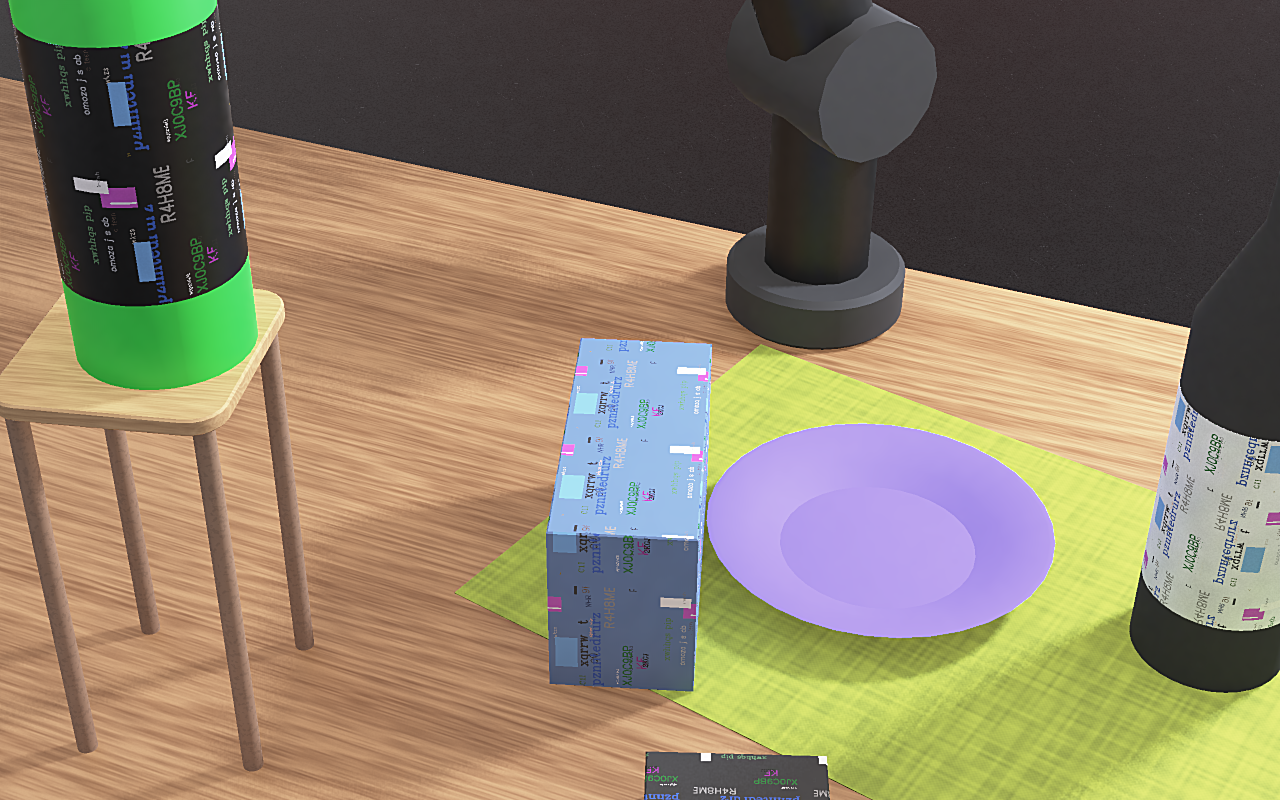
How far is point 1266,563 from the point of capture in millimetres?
868

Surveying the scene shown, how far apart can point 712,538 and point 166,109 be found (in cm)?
39.4

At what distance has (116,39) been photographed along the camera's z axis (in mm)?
680

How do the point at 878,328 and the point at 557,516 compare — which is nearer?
the point at 557,516

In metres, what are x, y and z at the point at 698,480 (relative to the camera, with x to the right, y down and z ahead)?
(0.028, 0.038, 0.894)

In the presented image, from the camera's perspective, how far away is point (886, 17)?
106.8cm

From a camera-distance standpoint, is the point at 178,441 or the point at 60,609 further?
the point at 178,441

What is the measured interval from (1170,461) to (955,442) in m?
0.188

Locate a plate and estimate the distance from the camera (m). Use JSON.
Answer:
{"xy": [880, 530], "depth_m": 1.010}

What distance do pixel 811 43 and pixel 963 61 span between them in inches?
96.19

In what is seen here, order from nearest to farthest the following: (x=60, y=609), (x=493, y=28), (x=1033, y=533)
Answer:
1. (x=60, y=609)
2. (x=1033, y=533)
3. (x=493, y=28)

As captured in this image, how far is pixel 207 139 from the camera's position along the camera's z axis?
0.723 m

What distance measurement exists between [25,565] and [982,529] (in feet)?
1.669

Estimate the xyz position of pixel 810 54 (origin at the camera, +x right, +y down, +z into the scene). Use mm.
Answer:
(97, -197, 1070)

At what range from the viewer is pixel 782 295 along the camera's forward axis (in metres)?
1.154

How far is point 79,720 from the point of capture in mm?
861

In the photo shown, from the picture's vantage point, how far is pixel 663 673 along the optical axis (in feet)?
2.965

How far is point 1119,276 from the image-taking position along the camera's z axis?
9.136 feet
